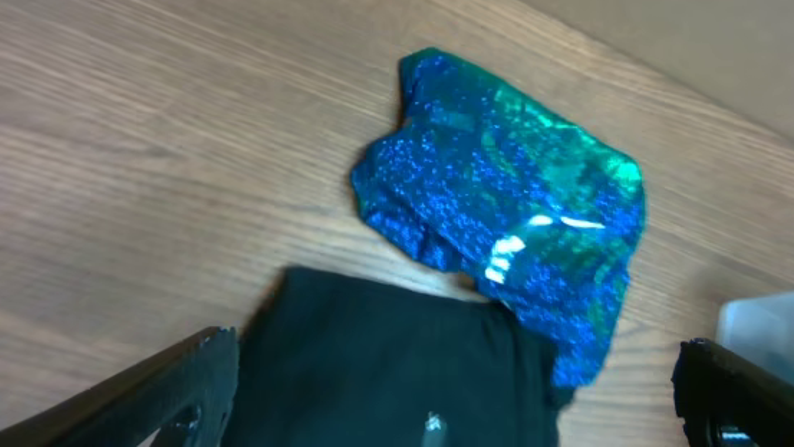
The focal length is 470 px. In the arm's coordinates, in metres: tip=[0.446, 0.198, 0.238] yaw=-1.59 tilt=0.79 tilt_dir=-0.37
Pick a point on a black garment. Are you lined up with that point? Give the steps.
Black garment: pixel (379, 361)
Spot straight below the gripper: (344, 331)
Offset right in the picture ≈ 0.023 m
Offset up in the picture ≈ -0.019 m
Picture right, in the arm's axes = (cos(yaw), sin(yaw)) = (cos(-1.59), sin(-1.59)) = (-0.019, -1.000)
Picture up, in the arm's axes = (-sin(yaw), cos(yaw)) = (1.000, -0.019)
Move = offset right · picture right + offset up · picture up = 0.023 · (-0.019, -1.000) + (-0.019) · (1.000, -0.019) = (-0.019, -0.023) m
Target = tip + move = (0.446, 0.198) + (-0.019, -0.023) = (0.427, 0.175) m
Length of the move = √((-0.019)² + (-0.023)²) = 0.030 m
Lined up (within 0.02 m)? 0.030 ≥ 0.02, so no
